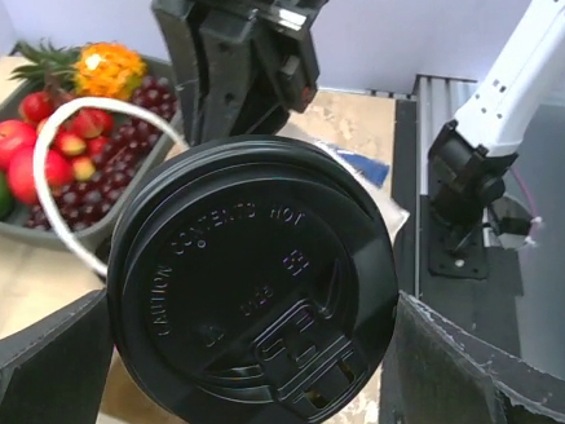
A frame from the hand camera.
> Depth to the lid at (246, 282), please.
The camera is 141 millimetres from the lid at (246, 282).
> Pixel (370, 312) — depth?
The camera is 148 millimetres from pixel (370, 312).
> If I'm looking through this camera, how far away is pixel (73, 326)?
I'd estimate 114 millimetres.
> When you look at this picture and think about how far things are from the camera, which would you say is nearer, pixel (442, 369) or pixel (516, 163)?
Pixel (442, 369) is in front.
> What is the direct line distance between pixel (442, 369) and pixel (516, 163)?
Around 713 millimetres, point to point.
